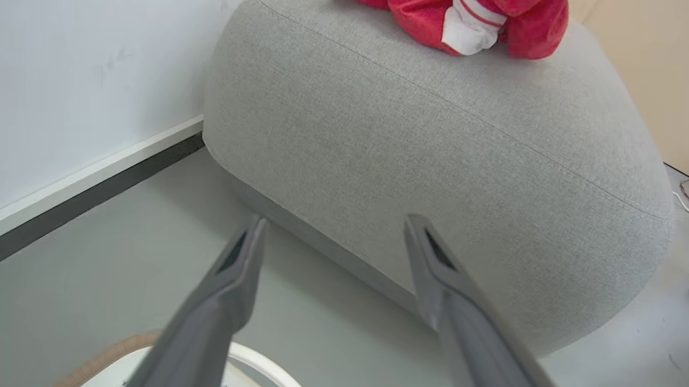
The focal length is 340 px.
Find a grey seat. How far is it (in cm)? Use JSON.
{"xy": [437, 142], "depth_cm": 32.8}
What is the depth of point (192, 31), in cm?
48.9
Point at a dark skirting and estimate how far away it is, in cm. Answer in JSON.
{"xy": [39, 226], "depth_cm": 43.0}
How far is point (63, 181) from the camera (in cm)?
42.9
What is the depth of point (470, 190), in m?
0.33
